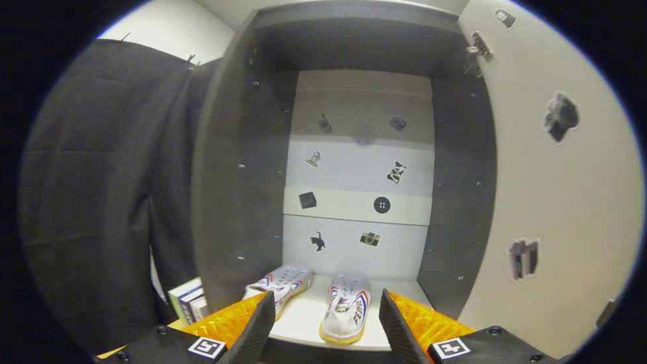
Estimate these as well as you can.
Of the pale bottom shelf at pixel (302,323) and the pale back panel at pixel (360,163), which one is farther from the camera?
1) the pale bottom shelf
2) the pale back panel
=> 2)
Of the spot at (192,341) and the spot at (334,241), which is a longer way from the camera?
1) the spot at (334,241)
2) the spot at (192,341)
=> 1)
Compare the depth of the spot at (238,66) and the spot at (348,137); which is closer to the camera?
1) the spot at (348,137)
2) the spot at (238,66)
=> 2)
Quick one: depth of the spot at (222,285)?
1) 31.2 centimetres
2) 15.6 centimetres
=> 1)
